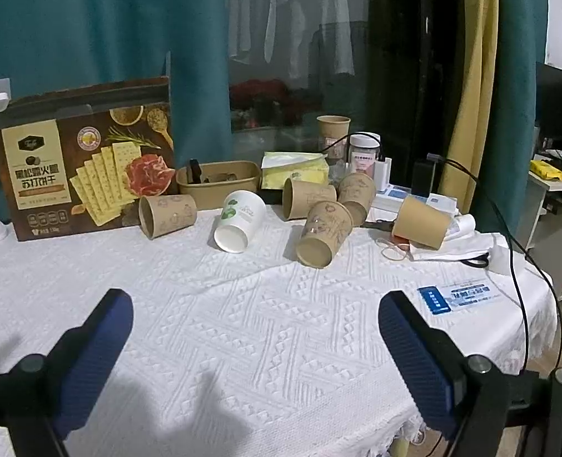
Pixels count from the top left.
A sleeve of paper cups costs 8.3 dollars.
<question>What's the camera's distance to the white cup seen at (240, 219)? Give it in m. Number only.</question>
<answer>0.524</answer>
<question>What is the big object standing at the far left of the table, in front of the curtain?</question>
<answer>A dark brown cracker box</answer>
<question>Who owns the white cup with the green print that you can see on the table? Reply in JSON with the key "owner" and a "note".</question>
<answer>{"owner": null, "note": "I can't tell who owns the cup from a photo."}</answer>
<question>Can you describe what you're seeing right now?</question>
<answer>I see a table with a white patterned tablecloth, with several cups lying on their sides, a large box, a basket and other small items near the back, curtains and a window behind them, and my gripper's dark fingers in front.</answer>
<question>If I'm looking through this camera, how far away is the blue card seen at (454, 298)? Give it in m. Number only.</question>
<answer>0.424</answer>
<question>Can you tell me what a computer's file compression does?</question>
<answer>File compression makes files take up less storage space by encoding their data more efficiently.</answer>
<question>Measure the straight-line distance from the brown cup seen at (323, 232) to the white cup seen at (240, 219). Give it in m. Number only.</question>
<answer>0.131</answer>
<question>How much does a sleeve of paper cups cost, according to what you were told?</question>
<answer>A sleeve of paper cups costs 8.3 dollars.</answer>
